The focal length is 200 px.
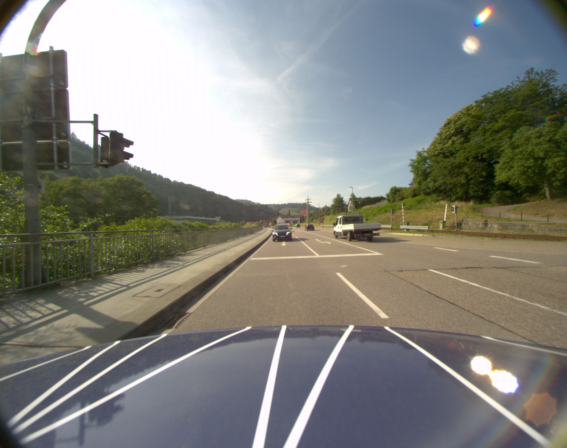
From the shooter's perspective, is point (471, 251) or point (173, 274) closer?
point (173, 274)

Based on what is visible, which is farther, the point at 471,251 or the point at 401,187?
the point at 401,187

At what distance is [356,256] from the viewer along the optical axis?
974 centimetres

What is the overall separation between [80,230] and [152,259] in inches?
91.3

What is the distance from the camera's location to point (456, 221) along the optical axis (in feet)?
76.5

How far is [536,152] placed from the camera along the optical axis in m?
20.5

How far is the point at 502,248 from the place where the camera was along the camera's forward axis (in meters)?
10.0

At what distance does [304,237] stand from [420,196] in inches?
1443

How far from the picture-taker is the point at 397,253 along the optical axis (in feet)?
33.0

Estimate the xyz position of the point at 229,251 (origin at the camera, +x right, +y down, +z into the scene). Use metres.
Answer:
(-3.21, 1.48, 11.62)

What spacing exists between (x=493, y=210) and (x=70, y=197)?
105307 millimetres

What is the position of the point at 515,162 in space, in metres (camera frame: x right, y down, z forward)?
(25.15, -6.90, 21.74)

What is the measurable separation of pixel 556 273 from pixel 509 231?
67.0 ft

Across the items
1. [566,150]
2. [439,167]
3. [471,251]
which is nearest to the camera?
[471,251]

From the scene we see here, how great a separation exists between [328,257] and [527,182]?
26883mm

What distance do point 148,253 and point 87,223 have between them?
207 cm

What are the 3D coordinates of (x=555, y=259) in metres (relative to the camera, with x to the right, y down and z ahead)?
(9.83, 1.22, 7.22)

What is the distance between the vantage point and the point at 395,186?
2209 inches

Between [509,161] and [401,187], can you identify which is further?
[401,187]

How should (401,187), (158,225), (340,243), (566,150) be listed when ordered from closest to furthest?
1. (340,243)
2. (566,150)
3. (401,187)
4. (158,225)

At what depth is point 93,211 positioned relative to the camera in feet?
226

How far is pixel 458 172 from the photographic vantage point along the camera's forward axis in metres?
33.2

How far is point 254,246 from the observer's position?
1461 centimetres
